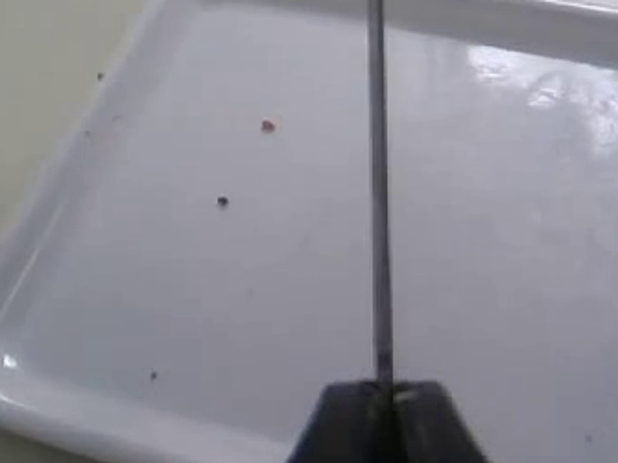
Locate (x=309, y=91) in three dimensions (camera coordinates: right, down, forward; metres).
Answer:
(0.000, -0.048, 0.311)

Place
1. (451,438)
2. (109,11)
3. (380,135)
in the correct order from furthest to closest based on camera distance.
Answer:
1. (109,11)
2. (380,135)
3. (451,438)

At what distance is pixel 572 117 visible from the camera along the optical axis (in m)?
0.295

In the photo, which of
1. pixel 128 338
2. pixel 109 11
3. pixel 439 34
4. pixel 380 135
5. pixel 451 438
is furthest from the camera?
pixel 109 11

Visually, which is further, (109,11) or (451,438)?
(109,11)

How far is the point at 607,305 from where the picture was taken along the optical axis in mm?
256

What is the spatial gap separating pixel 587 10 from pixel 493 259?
10.4 centimetres

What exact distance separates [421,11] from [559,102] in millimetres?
62

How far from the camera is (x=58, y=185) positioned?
0.961ft

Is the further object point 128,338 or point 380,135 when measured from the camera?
point 380,135

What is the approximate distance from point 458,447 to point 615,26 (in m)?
0.249

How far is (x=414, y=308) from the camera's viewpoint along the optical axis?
0.859ft

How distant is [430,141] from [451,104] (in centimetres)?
1.7

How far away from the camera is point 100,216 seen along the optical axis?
0.955 ft

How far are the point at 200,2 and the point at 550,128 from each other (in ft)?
0.450

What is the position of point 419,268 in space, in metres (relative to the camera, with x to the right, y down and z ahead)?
(0.033, 0.011, 0.269)

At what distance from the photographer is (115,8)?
0.346m

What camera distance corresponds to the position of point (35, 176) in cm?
30.5

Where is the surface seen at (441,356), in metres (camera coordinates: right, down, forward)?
(0.037, 0.035, 0.253)

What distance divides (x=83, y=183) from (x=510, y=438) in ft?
0.506

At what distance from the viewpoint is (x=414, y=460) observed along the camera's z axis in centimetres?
9.3

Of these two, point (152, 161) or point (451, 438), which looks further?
point (152, 161)

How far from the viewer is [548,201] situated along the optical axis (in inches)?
10.91
